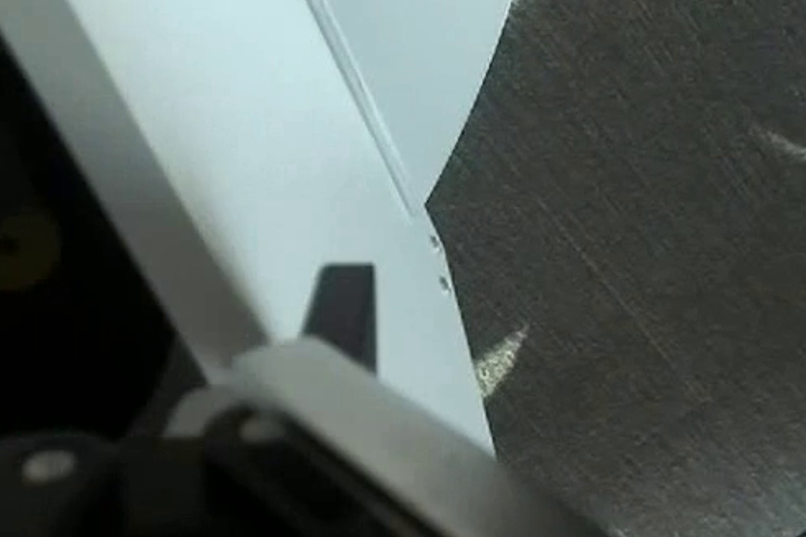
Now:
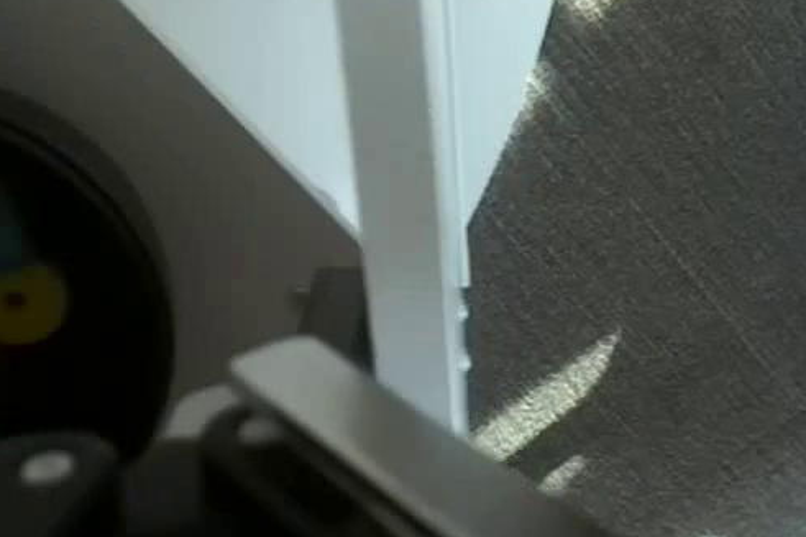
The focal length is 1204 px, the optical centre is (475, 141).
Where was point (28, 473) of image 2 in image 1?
on the gripper
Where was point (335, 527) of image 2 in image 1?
on the gripper
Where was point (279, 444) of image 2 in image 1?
on the gripper
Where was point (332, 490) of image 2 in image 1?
on the gripper
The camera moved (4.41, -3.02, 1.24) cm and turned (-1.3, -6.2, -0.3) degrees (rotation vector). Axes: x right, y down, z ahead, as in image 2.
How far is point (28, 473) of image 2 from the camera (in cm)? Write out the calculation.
Match in image 1: it moves with the camera, so can't triangulate
Estimated depth ≈ 9.8 cm
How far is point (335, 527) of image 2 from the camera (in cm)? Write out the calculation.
Match in image 1: it moves with the camera, so can't triangulate
Estimated depth ≈ 9.4 cm
